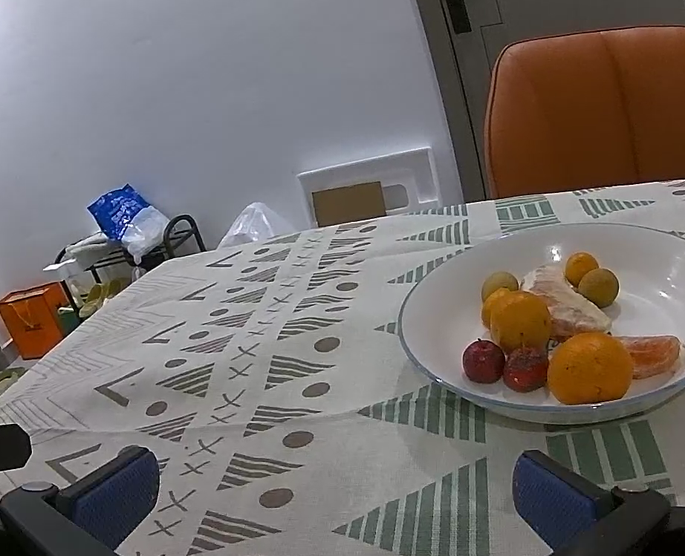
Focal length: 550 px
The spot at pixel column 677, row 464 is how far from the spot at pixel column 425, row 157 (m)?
1.59m

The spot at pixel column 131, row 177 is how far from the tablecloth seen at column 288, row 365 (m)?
1.90m

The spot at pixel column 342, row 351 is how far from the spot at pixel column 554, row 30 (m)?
1.50m

